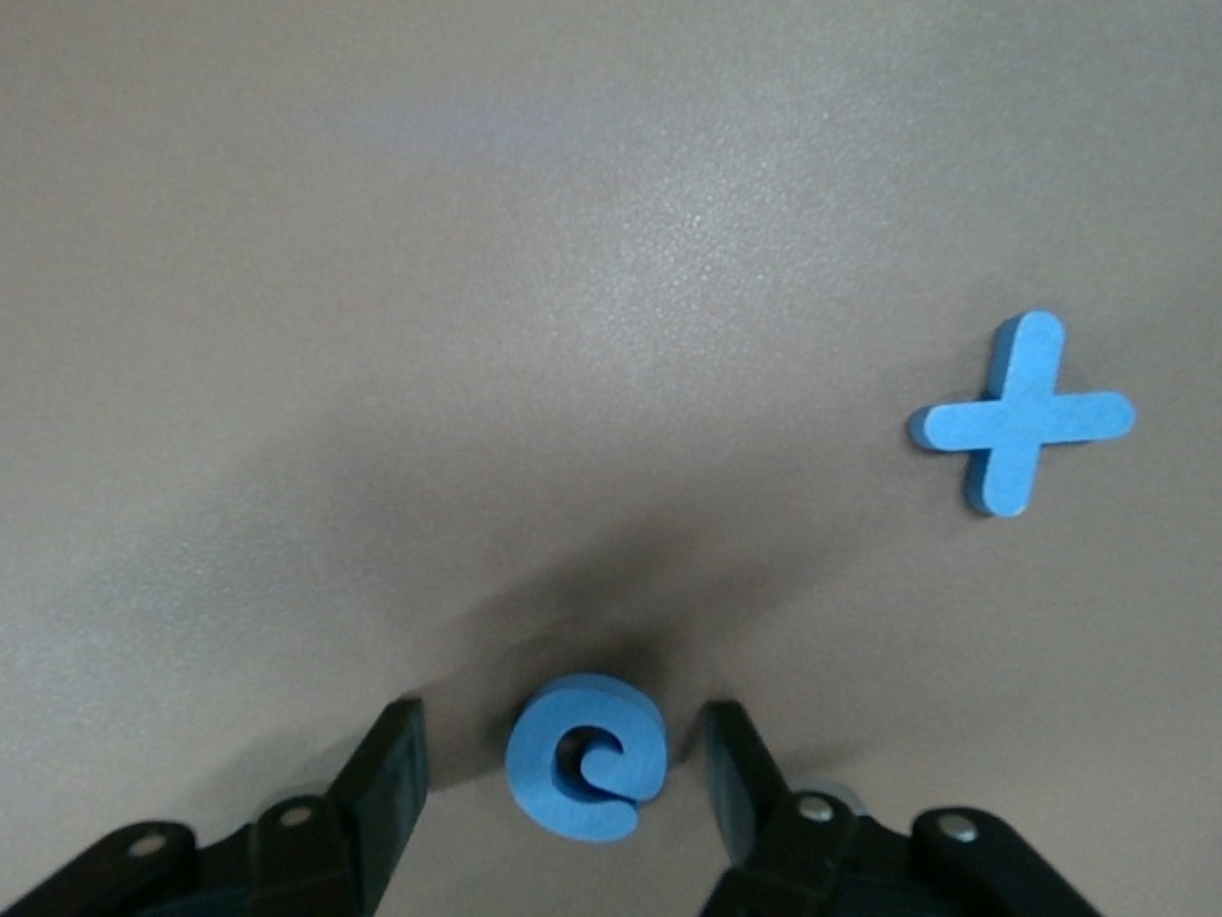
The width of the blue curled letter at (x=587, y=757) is 0.03 m.
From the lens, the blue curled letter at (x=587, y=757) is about 0.15 m away.
